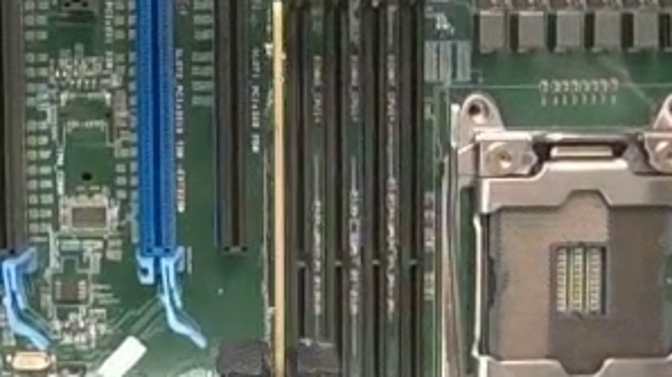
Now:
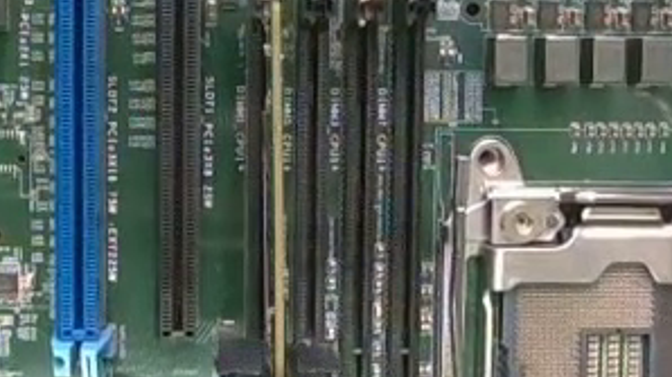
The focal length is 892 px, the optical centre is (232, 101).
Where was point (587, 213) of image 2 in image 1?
[554, 151]
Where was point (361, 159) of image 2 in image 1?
[376, 111]
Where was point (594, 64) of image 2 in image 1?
[557, 33]
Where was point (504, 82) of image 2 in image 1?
[486, 49]
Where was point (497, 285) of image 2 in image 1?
[484, 209]
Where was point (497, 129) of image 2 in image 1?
[482, 86]
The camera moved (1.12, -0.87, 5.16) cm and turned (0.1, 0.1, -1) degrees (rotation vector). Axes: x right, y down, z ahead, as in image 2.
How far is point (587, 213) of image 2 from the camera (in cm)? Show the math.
Match in image 1: (554, 151)
Lens distortion: small
Without the rotation = (554, 151) rotated by (-0.1, -0.1, 1) degrees = (551, 158)
Shift in y = 158 - 213 = -55 px
Pixels from centre = 158 - 101 = 57 px
Depth = (focal length * move down - pixels from centre * move ahead) / shift = (892 * (-0.87) - 57 * 5.16) / (-55) = (-776.04 - 294.12) / (-55) = -1070.16 / (-55) = 19.5 cm
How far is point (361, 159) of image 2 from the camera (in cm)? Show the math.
Match in image 1: (376, 111)
Lens distortion: small
Without the rotation = (376, 111) rotated by (-0.1, -0.1, 1) degrees = (374, 115)
Shift in y = 115 - 159 = -44 px
Pixels from centre = 115 - 101 = 14 px
Depth = (focal length * move down - pixels from centre * move ahead) / shift = (892 * (-0.87) - 14 * 5.16) / (-44) = (-776.04 - 72.24) / (-44) = -848.28 / (-44) = 19.3 cm
